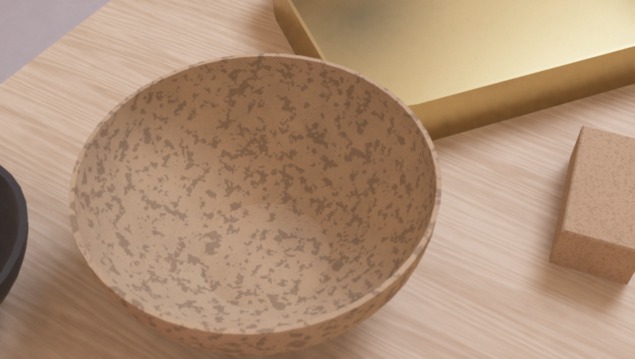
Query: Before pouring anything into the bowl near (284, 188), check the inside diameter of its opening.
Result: Roughly 131 mm.
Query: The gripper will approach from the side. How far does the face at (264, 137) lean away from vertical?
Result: Roughly 43 deg.
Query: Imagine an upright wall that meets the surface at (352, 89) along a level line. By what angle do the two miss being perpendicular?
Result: Roughly 82 deg.
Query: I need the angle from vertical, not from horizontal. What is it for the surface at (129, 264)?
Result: Roughly 43 deg.
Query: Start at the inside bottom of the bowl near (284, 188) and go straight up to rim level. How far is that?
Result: Roughly 52 mm.
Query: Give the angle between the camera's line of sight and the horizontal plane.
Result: Roughly 49 deg.
